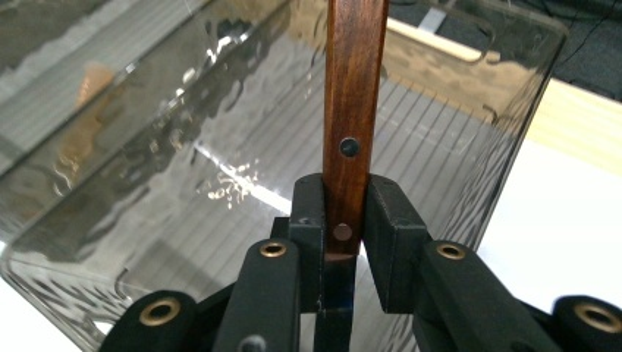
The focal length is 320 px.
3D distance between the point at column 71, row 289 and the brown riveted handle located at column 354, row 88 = 0.152 m
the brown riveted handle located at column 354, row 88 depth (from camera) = 0.077 m
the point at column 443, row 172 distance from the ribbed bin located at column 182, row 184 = 0.175 m
